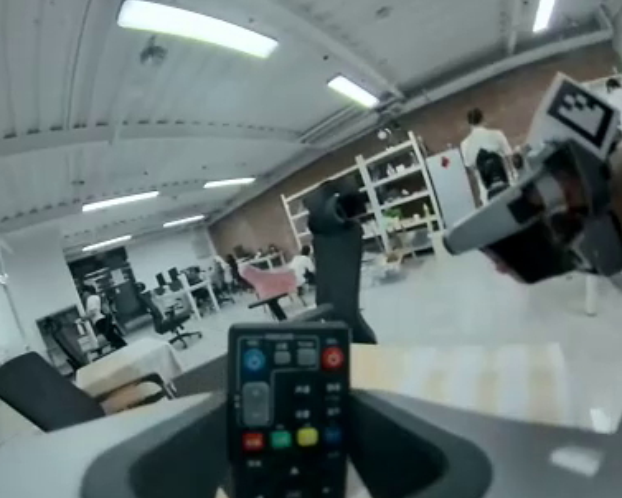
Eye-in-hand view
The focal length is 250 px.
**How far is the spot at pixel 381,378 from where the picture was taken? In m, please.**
0.37

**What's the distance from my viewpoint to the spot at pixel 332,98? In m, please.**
3.69

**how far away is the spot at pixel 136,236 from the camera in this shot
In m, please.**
4.13

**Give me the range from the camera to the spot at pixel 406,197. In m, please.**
4.17

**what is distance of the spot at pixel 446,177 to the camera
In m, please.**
3.68

